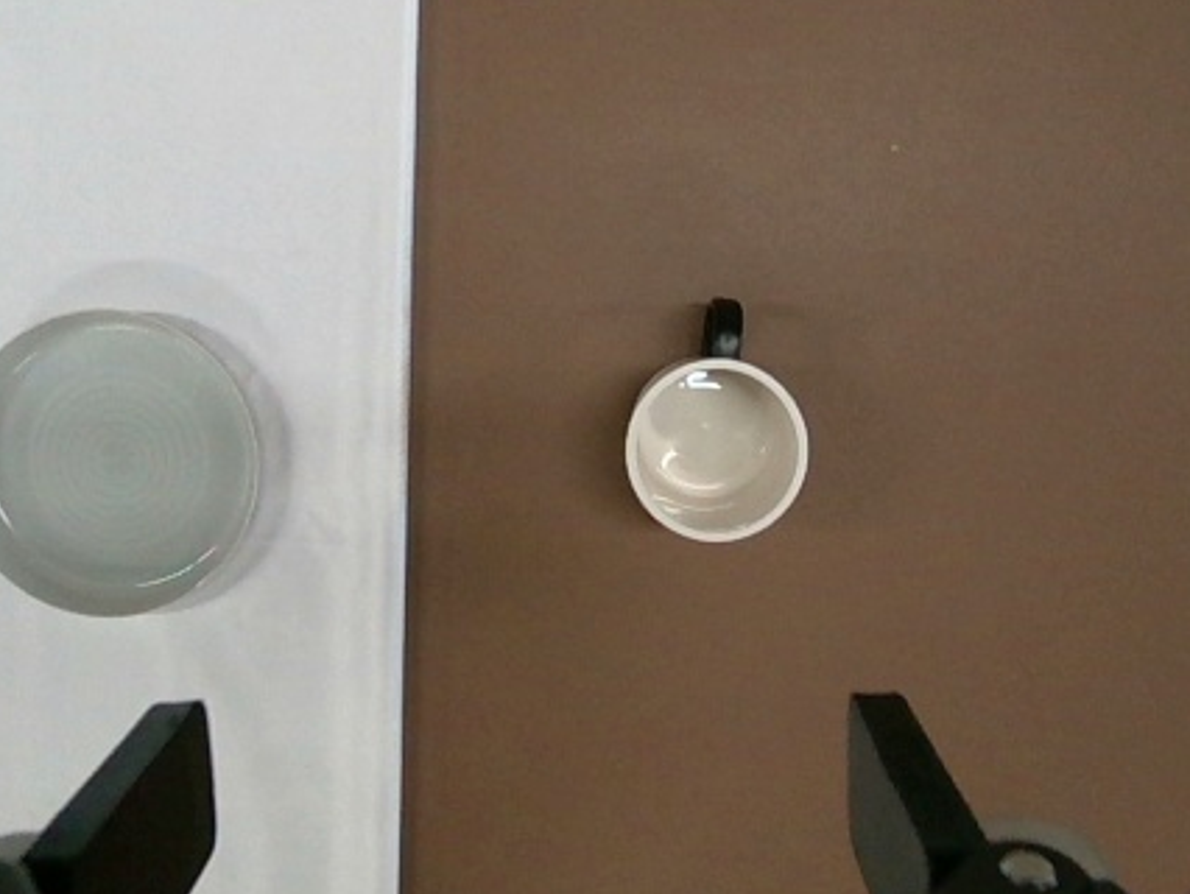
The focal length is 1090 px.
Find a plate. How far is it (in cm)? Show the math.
Location: (110, 459)
Endpoints: (108, 311), (108, 616)
Apparent span = 616 - 311 = 305 px
Physical span ≈ 18.3 cm
Distance from the camera = focal length * physical span / apparent span = 1090 * 18.3 / 305 = 65.4 cm
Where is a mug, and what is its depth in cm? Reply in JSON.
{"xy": [716, 451], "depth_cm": 63.8}
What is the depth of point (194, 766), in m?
0.145
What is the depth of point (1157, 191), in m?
0.632
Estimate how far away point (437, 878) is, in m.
0.661
